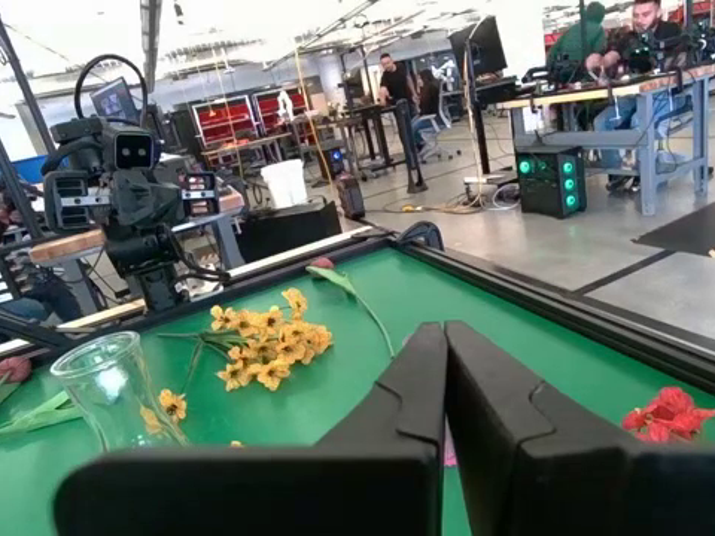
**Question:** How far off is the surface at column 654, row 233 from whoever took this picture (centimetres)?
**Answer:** 259.4 cm

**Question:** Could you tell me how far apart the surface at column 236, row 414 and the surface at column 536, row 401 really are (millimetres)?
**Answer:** 447 mm

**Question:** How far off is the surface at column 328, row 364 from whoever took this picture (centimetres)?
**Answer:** 52.3 cm

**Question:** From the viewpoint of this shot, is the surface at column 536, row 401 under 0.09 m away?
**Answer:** Yes

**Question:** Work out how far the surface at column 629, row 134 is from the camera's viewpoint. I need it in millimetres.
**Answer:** 2949 mm

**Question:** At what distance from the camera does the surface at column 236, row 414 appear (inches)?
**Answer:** 18.6 in

